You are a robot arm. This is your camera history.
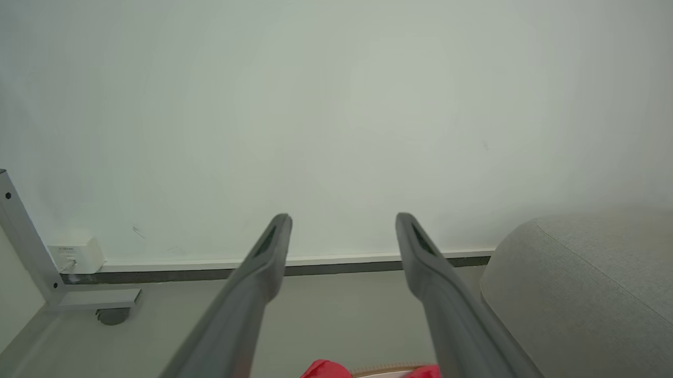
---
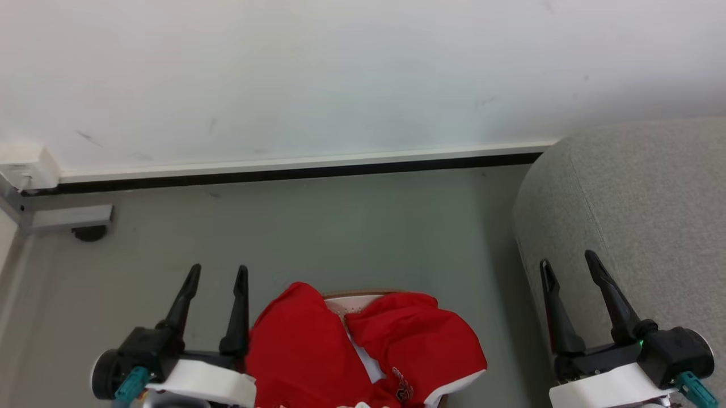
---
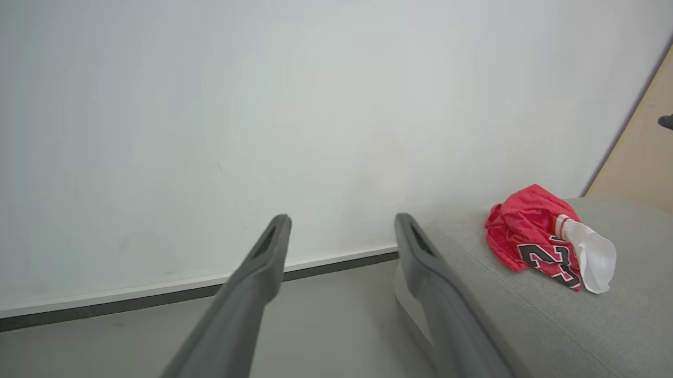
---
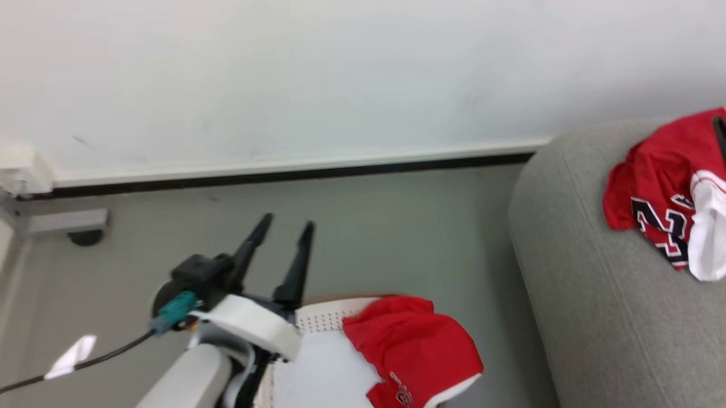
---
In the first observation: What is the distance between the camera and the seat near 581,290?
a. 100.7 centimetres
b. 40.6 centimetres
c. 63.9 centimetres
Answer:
b.
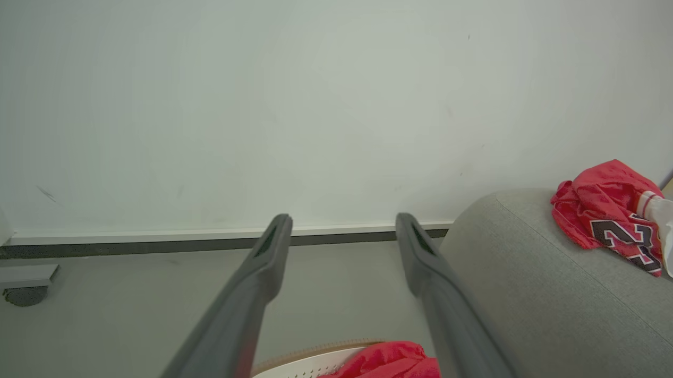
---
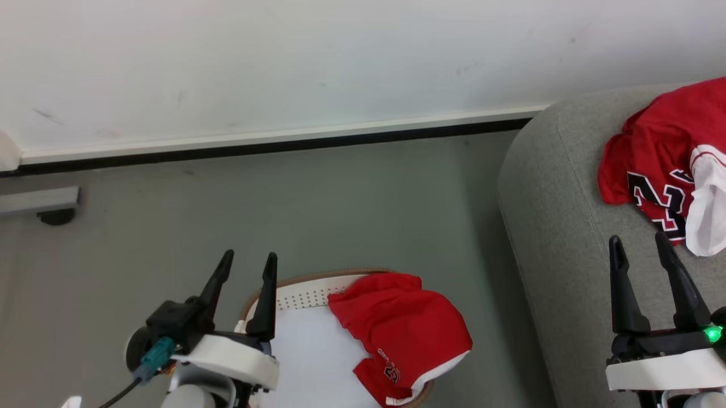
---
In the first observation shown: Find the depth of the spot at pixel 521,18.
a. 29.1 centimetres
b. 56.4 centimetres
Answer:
b.
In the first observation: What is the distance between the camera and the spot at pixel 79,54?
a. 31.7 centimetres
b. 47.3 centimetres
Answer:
b.
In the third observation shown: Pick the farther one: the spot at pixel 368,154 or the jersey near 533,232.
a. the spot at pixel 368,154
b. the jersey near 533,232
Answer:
a.
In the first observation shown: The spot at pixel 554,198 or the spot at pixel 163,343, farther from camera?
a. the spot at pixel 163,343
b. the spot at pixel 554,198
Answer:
b.
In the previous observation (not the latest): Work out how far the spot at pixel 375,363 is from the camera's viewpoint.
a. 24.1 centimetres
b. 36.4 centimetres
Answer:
b.
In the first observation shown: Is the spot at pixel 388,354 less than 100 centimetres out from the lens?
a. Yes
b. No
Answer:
a.
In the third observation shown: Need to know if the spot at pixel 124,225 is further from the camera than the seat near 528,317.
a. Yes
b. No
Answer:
a.
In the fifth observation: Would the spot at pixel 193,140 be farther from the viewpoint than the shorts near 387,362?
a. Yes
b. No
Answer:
a.
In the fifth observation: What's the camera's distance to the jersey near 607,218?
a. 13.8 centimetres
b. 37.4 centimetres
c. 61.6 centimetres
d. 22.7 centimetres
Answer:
b.
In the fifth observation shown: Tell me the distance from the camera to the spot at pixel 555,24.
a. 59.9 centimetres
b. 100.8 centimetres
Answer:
a.
